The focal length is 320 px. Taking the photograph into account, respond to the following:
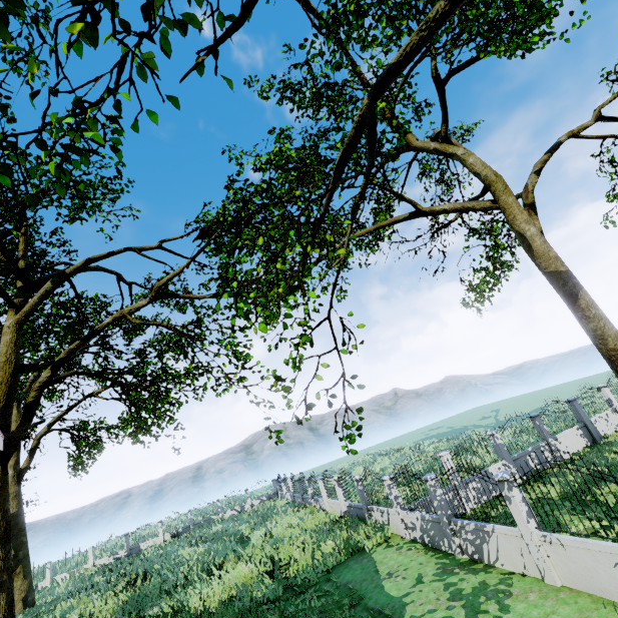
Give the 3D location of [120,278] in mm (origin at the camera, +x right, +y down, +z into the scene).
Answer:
(-13836, -2197, 23357)

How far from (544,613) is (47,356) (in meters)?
23.1

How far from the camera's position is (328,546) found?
14421 millimetres

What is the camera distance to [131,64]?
9.40 ft

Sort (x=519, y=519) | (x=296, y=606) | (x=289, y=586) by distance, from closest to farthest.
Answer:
(x=519, y=519), (x=296, y=606), (x=289, y=586)

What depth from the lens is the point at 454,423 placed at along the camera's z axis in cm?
6267

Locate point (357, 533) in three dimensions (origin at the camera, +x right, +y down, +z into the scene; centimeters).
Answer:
(221, 1040, 1486)

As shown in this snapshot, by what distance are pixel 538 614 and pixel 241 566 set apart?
40.9 ft

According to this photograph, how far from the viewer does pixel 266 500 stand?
1442 inches

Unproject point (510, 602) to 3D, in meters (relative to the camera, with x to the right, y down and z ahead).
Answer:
(4.52, 6.60, 7.25)

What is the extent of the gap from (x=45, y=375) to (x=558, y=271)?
21.2 metres

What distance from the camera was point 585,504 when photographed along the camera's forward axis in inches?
446

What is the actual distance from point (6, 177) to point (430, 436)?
196 ft

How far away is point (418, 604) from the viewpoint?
27.3ft

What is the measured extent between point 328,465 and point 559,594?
64.4m

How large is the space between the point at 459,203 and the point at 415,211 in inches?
95.2

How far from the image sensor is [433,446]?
117 feet

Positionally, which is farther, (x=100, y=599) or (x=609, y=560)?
(x=100, y=599)

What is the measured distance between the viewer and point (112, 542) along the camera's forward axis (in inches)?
1927

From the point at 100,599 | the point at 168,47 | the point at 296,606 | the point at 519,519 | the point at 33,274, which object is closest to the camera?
the point at 168,47

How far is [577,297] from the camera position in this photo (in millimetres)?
13249

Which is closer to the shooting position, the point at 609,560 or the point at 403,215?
the point at 609,560

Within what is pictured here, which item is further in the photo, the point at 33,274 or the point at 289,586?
the point at 33,274
